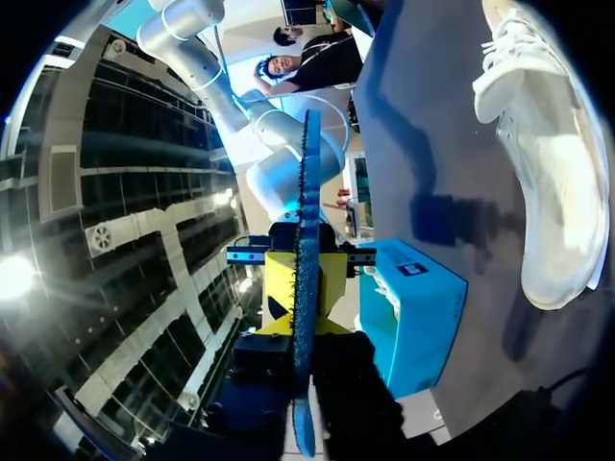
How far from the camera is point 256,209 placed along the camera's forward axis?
2.42m

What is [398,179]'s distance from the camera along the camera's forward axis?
53.8 cm

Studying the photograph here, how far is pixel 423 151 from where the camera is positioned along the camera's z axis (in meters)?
0.36

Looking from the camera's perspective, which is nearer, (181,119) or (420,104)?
(420,104)

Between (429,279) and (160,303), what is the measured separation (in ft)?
16.93

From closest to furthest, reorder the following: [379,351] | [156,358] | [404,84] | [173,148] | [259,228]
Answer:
1. [404,84]
2. [379,351]
3. [259,228]
4. [156,358]
5. [173,148]

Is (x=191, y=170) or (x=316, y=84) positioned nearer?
(x=316, y=84)

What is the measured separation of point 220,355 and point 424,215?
23.060 feet

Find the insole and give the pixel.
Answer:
(307, 221)

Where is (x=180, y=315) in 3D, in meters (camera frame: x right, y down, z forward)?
(-3.201, 2.048, 4.197)

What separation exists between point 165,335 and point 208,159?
527.5cm

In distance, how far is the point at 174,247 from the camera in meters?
4.38

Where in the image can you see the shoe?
(543,173)

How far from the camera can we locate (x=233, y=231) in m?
6.95

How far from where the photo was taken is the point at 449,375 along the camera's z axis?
0.27 metres

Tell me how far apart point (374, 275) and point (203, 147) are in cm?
667.1

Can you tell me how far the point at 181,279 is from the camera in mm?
4464

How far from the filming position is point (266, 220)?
2.47m

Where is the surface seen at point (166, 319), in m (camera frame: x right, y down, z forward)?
(-3.334, 2.019, 3.753)
